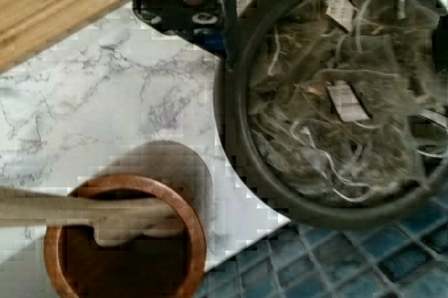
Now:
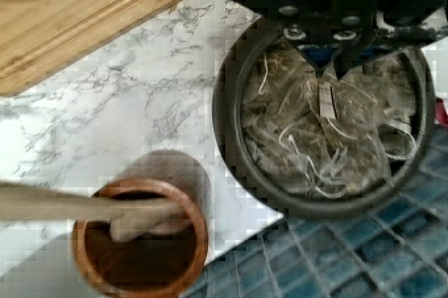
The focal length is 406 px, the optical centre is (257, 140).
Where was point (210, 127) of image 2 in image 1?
[211, 116]
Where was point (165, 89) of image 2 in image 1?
[162, 71]
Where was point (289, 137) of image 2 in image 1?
[303, 129]
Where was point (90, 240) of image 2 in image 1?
[70, 244]
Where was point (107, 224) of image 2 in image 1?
[89, 227]
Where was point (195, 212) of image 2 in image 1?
[191, 216]
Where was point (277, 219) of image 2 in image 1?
[286, 221]
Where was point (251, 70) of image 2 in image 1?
[259, 46]
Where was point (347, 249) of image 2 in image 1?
[368, 263]
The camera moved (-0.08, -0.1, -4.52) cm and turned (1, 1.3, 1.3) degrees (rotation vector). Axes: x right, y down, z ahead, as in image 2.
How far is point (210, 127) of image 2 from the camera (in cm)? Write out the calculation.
Same point in image 1: (211, 116)
Lens distortion: small
Without the rotation = (211, 116) rotated by (-1, -1.3, -1.3) degrees = (201, 124)
Parallax in x = 201 − 210 = -9 px, too small to triangulate
Estimated depth ≈ 41.1 cm
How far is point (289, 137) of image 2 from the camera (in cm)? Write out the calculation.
Same point in image 1: (303, 129)
Lens distortion: small
Without the rotation = (303, 129) rotated by (-1, -1.3, -1.3) degrees = (293, 135)
Parallax in x = 293 − 289 = 4 px, too small to triangulate
Estimated depth ≈ 26.8 cm
